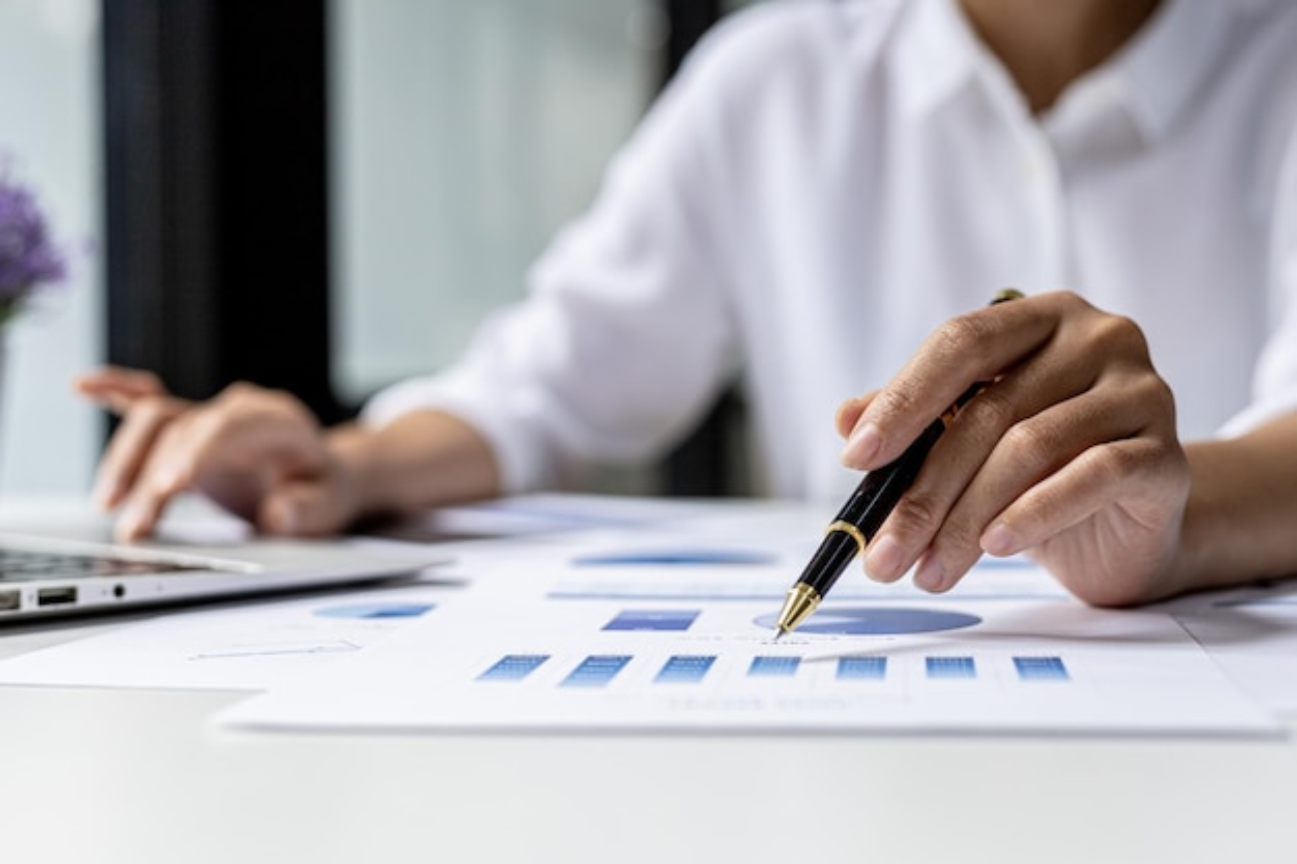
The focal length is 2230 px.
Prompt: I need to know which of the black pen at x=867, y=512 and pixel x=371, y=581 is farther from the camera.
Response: Pixel x=371, y=581, it's more distant.

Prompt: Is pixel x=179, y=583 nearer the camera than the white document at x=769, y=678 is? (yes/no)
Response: no

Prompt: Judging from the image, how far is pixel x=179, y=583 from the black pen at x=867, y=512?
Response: About 23.7 centimetres apart.

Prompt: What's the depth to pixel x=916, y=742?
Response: About 54.0 centimetres.

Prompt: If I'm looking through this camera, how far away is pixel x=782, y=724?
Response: 54.8 centimetres from the camera.

